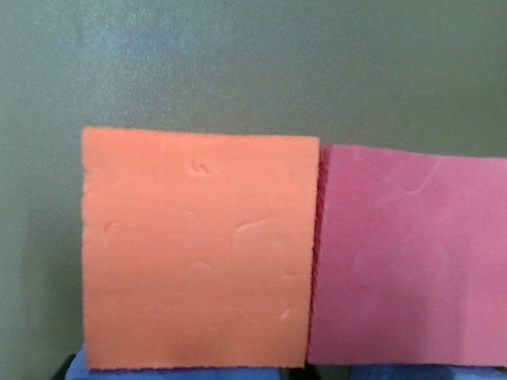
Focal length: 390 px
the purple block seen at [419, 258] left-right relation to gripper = right
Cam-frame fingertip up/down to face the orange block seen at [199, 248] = up
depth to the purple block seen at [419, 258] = 3.9 inches
